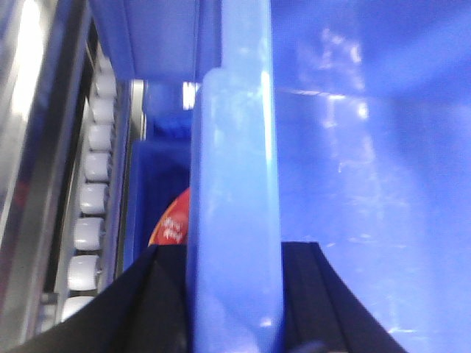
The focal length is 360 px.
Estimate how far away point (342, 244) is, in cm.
27.3
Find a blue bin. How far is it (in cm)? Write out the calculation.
Pixel: (235, 184)
Edges: (192, 178), (277, 175)
Apparent size = √((277 - 192)² + (178 - 175)²) = 85 px
Actual size ≈ 2.1 cm
Depth = focal length · actual size / apparent size = 360 · 2.1 / 85 = 8.9 cm
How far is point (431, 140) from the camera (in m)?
0.315
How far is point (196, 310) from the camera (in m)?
0.077
